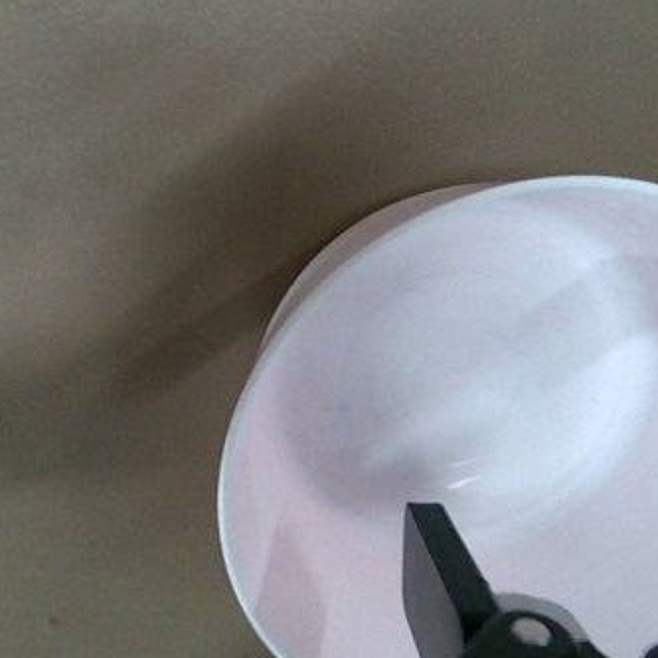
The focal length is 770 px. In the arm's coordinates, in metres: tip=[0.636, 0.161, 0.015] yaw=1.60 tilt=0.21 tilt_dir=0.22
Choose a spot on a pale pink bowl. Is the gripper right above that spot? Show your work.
Pale pink bowl: at (540, 419)
Going straight down, the gripper lands at: (182, 469)
Offset right in the image ≈ 0.084 m
Offset up in the image ≈ 0.011 m
Image right, in the arm's axes = (cos(yaw), sin(yaw)) = (cos(1.60), sin(1.60)) = (-0.029, 1.000)
Image up, in the arm's axes = (-sin(yaw), cos(yaw)) = (-1.000, -0.029)
Move = offset right · image right + offset up · image up = 0.084 · (-0.029, 1.000) + 0.011 · (-1.000, -0.029) = (-0.013, 0.084) m
Target = tip + move = (0.636, 0.161) + (-0.013, 0.084) = (0.623, 0.245) m
Distance to move = √((-0.013)² + 0.084²) = 0.085 m
Lined up (within 0.02 m)? 0.085 ≥ 0.02, so no
